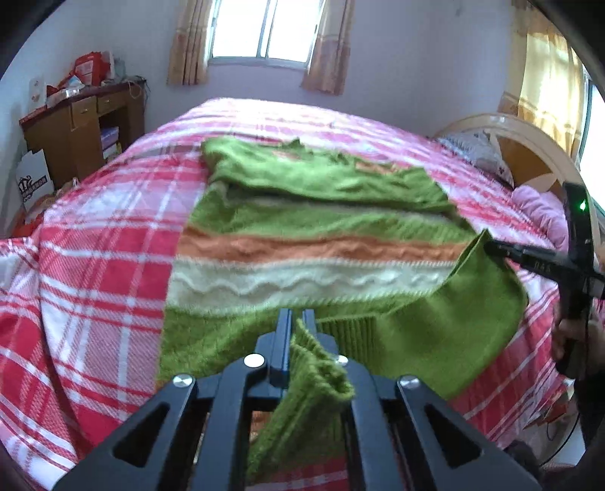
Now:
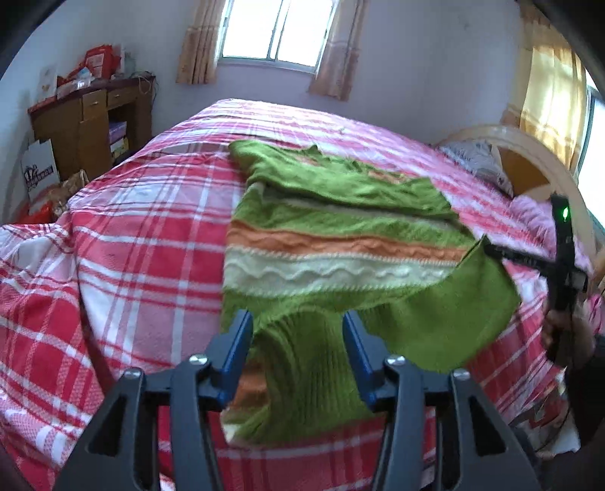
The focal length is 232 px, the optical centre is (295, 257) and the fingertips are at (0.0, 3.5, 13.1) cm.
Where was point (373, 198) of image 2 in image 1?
[356, 192]
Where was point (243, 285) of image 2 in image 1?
[187, 302]
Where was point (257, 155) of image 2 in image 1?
[223, 152]
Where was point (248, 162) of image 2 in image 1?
[214, 161]
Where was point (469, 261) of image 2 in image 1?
[468, 262]
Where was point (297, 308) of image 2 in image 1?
[246, 329]
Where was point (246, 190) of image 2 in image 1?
[206, 191]
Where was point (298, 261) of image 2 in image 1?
[255, 271]
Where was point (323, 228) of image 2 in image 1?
[293, 229]
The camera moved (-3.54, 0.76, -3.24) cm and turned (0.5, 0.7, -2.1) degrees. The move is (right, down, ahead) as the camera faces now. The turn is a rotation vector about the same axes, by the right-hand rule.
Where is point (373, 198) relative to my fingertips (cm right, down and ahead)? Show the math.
Same point in image 1: (356, 192)
Lens distortion: too large to triangulate
Depth: about 32.1 cm
Right of the camera: about 11.4 cm
Down from the camera: about -8.7 cm
Offset = (right, down, depth) - fingertips = (11.4, -8.7, 32.1) - (0.0, 3.5, 13.1) = (11.4, -12.2, 19.0) cm
Between the fingers? no
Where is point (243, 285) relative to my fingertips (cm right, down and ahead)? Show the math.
Same point in image 1: (187, 302)
Lens distortion: too large to triangulate
Depth: about 17.2 cm
Right of the camera: about -4.0 cm
Down from the camera: about 2.2 cm
Offset = (right, down, depth) - fingertips = (-4.0, 2.2, 17.2) - (0.0, 3.5, 13.1) = (-4.0, -1.3, 4.1) cm
Between the fingers? no
